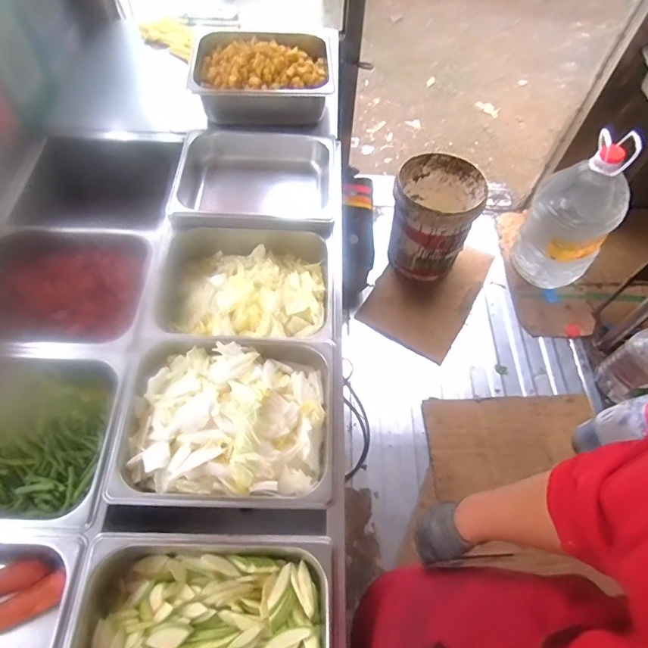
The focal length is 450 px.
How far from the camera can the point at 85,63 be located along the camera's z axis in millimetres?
1420

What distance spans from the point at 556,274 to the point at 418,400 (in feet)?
2.371

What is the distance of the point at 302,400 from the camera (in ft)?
2.329

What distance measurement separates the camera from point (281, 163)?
102.6 cm

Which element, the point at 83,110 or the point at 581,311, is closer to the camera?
the point at 83,110

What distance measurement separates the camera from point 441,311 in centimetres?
160.7

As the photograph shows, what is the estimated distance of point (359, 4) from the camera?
4.086 feet

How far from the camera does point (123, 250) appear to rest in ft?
2.767

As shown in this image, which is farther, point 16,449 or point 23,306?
point 23,306

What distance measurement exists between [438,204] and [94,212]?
1.176 metres

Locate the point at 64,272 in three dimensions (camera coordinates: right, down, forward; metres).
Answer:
(-0.474, -0.093, 0.816)

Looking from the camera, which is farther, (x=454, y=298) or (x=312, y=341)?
(x=454, y=298)

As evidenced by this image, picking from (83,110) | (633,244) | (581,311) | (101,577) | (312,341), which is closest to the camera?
(101,577)

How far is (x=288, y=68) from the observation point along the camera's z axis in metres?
1.008

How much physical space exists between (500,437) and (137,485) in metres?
1.146

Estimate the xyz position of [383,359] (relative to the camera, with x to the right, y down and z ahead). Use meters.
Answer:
(0.204, 0.121, 1.533)

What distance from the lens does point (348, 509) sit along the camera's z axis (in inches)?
49.64

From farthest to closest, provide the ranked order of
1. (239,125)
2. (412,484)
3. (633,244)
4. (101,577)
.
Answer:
(633,244) > (412,484) > (239,125) > (101,577)

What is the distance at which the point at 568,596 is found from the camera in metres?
0.374

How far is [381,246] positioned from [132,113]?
3.418 feet

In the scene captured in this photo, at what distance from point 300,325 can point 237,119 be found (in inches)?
21.29

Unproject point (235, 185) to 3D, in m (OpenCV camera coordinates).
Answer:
(-0.203, -0.316, 1.019)

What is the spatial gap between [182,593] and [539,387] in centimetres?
129.1
